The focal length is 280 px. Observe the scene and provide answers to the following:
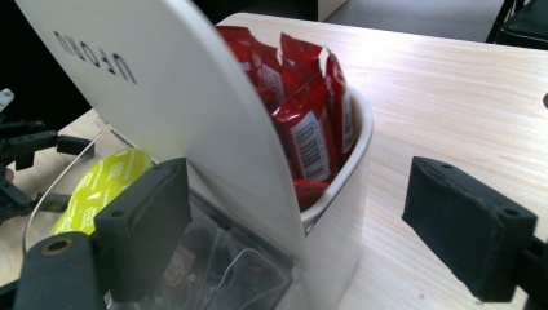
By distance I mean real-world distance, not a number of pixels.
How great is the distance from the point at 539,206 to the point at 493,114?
101 mm

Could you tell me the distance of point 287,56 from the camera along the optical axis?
125 mm

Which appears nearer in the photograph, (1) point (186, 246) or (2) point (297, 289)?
(2) point (297, 289)

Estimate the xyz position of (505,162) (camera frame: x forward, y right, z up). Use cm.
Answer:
(23.5, 19.6, -0.6)

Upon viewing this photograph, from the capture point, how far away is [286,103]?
0.097m

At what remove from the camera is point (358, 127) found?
123mm

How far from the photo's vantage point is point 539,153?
23.3cm

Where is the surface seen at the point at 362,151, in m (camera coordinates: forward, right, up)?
(0.104, 0.033, 0.001)

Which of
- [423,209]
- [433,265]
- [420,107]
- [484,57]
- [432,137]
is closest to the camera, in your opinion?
[423,209]

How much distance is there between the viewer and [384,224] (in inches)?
8.80

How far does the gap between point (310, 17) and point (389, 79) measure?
114.9 centimetres

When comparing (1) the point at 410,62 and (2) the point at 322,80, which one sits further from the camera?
(1) the point at 410,62

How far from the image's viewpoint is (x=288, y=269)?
9.7 cm

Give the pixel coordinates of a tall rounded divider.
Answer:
(175, 97)

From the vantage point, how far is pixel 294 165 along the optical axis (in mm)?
110

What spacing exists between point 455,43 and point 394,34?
0.259 ft

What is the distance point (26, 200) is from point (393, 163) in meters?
0.357

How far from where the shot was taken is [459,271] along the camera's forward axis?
7.6 centimetres
